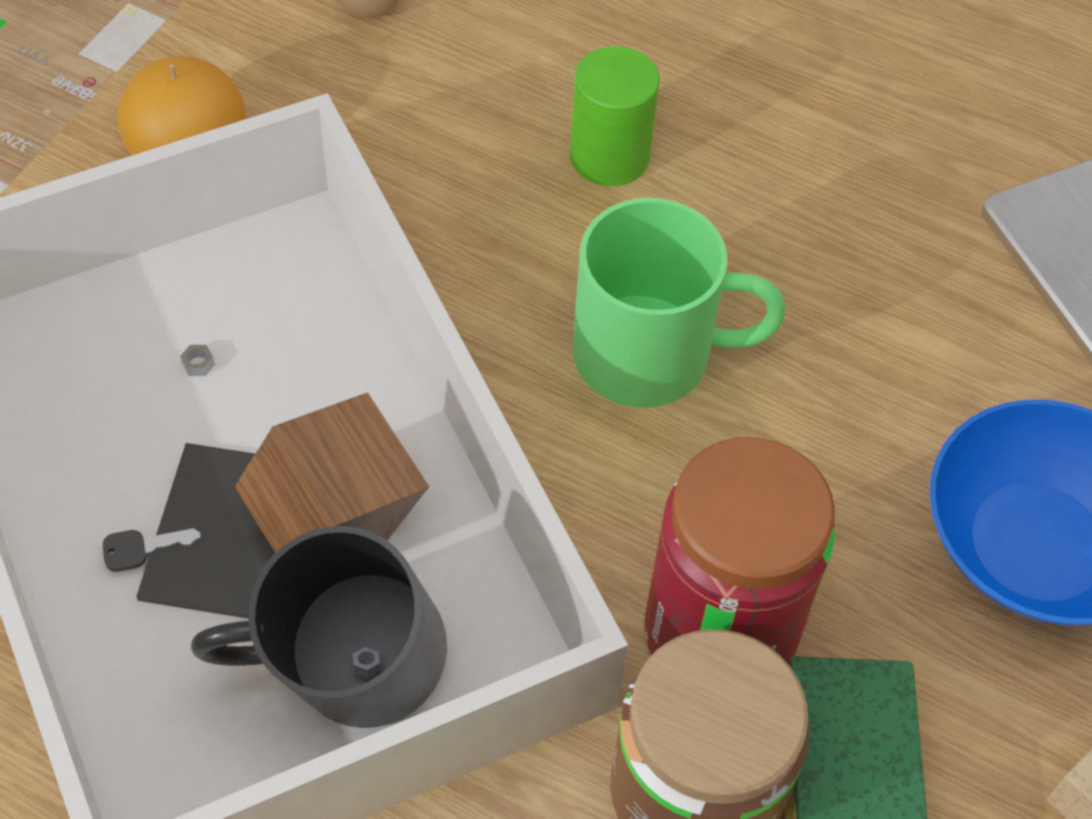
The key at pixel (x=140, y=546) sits 0.91 metres from the camera.
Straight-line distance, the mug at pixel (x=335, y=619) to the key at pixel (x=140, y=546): 0.11 metres.
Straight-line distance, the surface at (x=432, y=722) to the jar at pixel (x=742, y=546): 0.16 metres.
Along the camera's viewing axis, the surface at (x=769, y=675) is 0.78 metres out.
